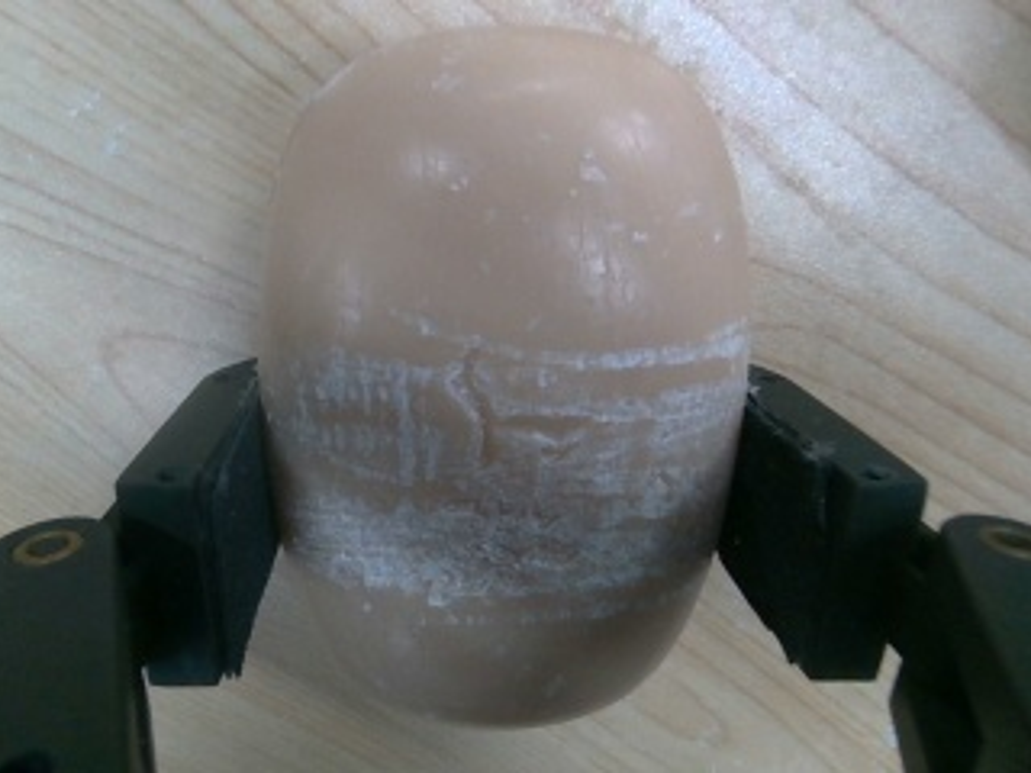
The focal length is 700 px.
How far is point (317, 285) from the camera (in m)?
0.067
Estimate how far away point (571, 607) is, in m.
0.077
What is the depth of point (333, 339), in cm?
6.8
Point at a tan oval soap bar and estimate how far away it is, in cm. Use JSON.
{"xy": [501, 352], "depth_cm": 6.5}
